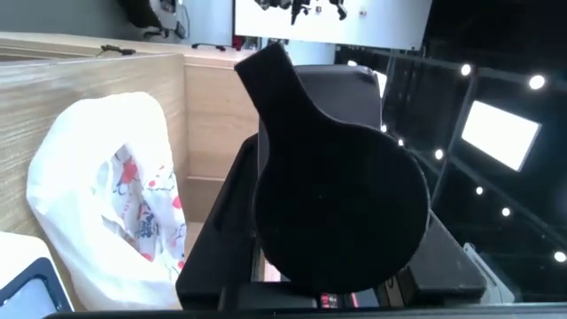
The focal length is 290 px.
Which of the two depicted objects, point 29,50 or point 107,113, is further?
point 29,50

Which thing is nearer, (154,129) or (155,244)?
(154,129)

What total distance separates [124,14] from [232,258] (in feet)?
6.990

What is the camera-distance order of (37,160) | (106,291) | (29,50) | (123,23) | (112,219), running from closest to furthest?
(37,160) < (106,291) < (112,219) < (29,50) < (123,23)

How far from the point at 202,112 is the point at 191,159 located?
0.137 metres

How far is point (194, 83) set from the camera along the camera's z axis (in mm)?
729

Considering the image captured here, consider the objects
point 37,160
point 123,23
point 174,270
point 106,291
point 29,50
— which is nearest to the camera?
point 37,160

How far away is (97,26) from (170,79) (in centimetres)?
126.3

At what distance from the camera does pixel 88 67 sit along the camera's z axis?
1.142 ft

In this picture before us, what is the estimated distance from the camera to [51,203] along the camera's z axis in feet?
0.884

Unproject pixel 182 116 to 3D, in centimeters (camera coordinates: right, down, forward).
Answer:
(-25.2, -10.8, 73.0)

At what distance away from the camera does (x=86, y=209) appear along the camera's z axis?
274mm

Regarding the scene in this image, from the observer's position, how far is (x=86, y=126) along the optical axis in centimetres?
29.5

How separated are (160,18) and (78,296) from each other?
5.815ft

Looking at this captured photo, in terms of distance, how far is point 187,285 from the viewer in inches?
2.72

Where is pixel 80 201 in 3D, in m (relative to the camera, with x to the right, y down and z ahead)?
(-0.190, 0.040, 0.269)

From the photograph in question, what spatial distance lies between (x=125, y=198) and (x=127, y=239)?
0.067 m

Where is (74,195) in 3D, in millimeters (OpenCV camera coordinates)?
(-194, 34, 267)

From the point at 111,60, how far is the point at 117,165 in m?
0.147

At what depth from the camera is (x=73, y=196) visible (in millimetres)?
267

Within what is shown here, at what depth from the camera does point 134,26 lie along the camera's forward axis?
1.865 m

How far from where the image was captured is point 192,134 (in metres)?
0.775

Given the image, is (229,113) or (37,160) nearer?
(37,160)
